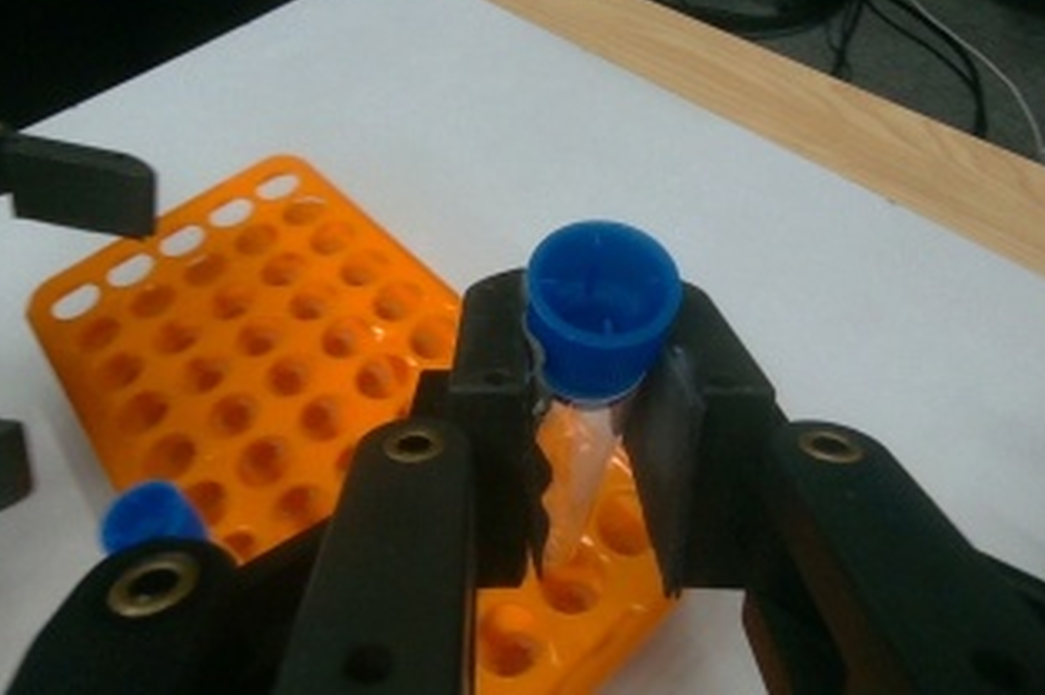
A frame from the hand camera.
Tell me the width of the blue cap near (604,280) in the real world. I need it in inches. Number only. -> 0.7
Estimate how far from the lens the blue cap near (604,280) is. I need it in inches. Number only. -> 3.6
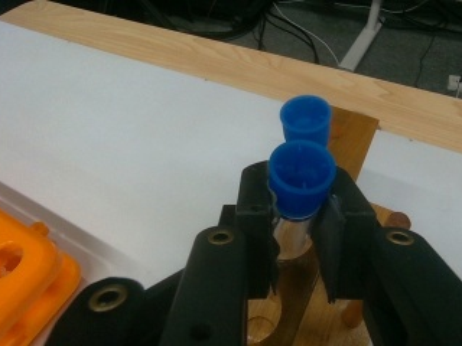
Estimate how far from the lens the blue cap near (302,163) is. I need it in inches. Number only. -> 3.4
